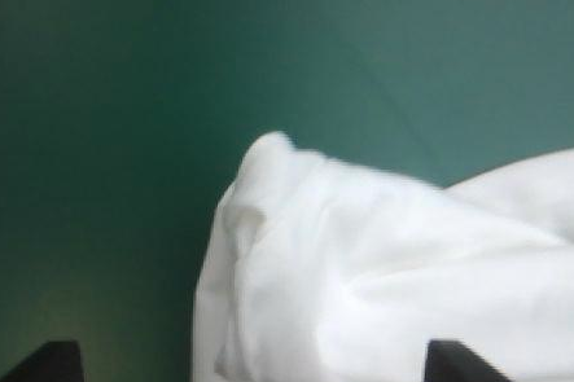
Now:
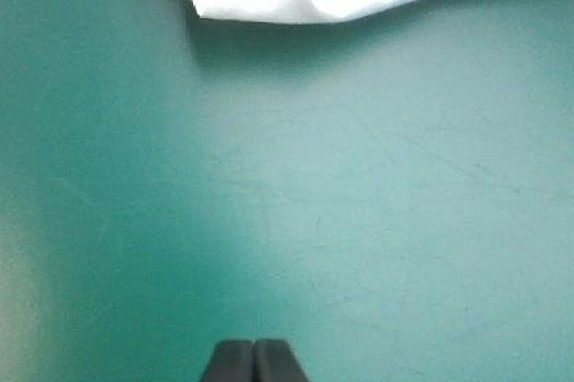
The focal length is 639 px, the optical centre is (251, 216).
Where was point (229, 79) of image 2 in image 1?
out of view
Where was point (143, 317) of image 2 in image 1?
out of view
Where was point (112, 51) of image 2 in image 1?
out of view
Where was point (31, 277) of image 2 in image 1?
out of view
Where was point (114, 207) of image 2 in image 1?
out of view
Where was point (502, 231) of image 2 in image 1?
out of view
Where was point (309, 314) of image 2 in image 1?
out of view
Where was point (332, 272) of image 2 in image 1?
out of view
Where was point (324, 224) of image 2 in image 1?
out of view
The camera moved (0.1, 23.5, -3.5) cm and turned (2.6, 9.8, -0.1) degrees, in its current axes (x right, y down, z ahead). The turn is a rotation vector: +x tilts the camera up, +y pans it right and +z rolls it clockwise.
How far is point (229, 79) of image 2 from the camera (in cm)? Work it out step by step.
In image 1: out of view, so can't triangulate
Estimated depth: about 26.6 cm
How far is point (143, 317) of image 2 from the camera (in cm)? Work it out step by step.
In image 1: out of view, so can't triangulate
Estimated depth: about 26.2 cm
